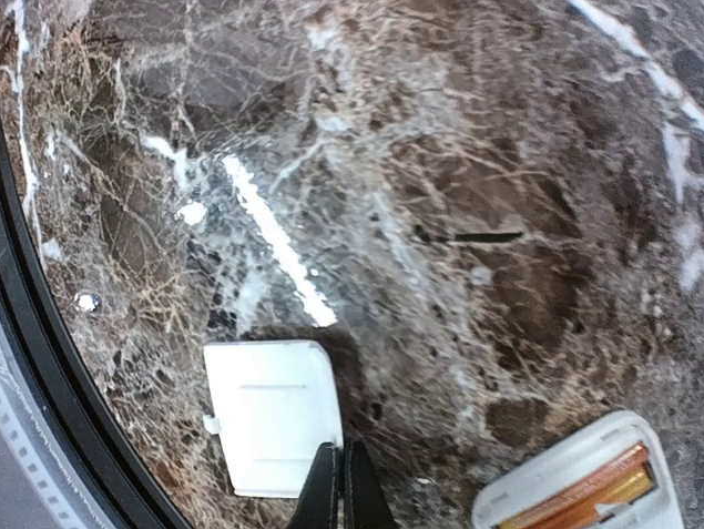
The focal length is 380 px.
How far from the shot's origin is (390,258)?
9.2 cm

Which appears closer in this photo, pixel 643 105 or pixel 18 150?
pixel 643 105

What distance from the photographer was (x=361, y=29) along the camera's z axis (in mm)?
86

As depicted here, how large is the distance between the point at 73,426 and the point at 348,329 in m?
0.14

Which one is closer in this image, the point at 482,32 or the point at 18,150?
the point at 482,32

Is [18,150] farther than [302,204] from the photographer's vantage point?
Yes

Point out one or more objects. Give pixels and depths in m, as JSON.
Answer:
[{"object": "white battery cover", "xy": [275, 417], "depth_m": 0.094}, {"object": "remote control", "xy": [557, 484], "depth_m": 0.074}]

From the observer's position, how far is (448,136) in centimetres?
8.5

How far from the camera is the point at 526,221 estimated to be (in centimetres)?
8.4

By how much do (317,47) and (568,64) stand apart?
65 mm

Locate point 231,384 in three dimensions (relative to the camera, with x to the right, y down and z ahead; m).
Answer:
(-0.032, 0.032, 0.094)

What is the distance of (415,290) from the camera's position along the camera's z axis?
0.09 metres

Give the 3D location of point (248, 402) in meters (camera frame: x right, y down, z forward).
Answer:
(-0.027, 0.036, 0.094)

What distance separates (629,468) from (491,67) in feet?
0.35

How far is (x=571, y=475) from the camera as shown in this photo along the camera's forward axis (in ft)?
0.24

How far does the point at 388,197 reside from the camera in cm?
9.0

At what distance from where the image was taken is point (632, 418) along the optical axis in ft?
0.24

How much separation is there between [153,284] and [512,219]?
0.10 metres
